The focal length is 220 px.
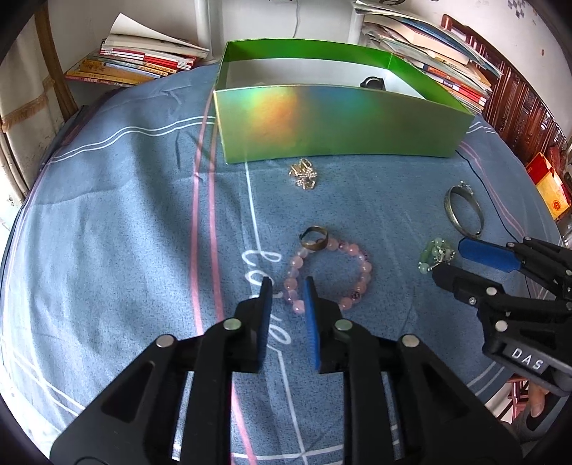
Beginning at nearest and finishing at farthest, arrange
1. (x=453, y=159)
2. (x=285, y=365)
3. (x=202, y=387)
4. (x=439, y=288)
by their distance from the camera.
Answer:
(x=202, y=387) < (x=285, y=365) < (x=439, y=288) < (x=453, y=159)

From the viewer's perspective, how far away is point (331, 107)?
0.150 meters

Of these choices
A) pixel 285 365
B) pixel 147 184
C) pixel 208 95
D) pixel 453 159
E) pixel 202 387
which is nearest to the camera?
pixel 202 387

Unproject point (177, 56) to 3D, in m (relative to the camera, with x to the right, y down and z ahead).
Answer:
(-0.206, -0.325, 0.287)

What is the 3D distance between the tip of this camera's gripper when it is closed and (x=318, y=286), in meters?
0.022

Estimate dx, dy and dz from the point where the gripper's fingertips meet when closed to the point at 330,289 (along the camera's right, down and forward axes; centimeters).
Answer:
(2.9, 0.5, 0.5)

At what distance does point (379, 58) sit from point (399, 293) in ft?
1.201

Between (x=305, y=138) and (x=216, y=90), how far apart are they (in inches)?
3.30

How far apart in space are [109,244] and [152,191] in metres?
0.061

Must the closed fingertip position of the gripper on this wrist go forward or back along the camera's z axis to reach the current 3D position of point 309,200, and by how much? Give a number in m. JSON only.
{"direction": "forward", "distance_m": 0.040}

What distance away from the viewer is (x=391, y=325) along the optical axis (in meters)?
0.122

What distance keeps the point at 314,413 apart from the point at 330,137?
205 mm

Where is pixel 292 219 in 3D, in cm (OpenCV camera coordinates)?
(0.5, -0.6, 16.1)

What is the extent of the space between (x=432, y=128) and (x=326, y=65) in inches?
8.09

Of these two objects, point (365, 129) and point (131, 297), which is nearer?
point (131, 297)

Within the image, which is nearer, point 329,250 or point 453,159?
point 329,250

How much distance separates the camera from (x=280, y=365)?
0.356 ft

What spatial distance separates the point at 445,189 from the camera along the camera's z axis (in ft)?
0.621

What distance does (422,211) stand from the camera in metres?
0.172

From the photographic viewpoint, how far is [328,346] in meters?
0.070

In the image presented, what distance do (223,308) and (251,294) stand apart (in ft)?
0.066

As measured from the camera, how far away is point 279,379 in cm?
10.4

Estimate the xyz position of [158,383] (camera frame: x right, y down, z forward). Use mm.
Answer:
(-37, 46, 44)

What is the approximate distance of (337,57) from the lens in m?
0.264

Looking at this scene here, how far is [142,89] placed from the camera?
0.946 feet

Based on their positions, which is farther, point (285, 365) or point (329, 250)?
point (329, 250)

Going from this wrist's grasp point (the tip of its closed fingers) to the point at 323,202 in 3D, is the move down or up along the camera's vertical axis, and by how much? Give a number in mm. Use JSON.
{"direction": "up", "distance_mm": 54}
